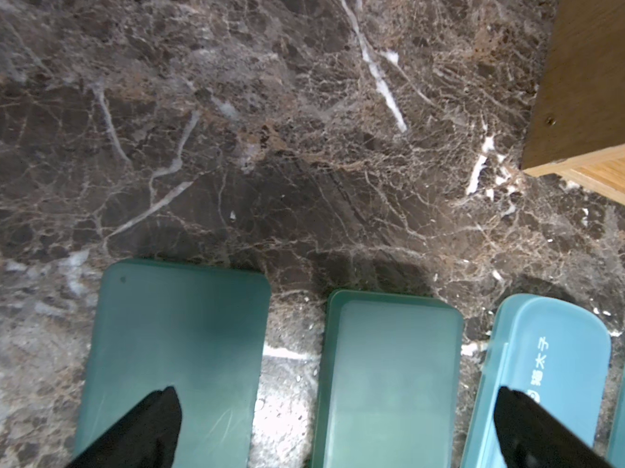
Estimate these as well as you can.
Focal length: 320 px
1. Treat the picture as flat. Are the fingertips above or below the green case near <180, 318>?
Below
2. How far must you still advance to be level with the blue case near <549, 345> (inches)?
2.8 inches
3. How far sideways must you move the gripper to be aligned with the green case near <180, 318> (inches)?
Left by 2.7 inches
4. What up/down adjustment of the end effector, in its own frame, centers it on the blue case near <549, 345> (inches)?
Down by 2.0 inches
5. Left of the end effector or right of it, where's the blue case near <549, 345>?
Right
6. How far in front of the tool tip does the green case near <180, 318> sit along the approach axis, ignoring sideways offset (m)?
0.040 meters
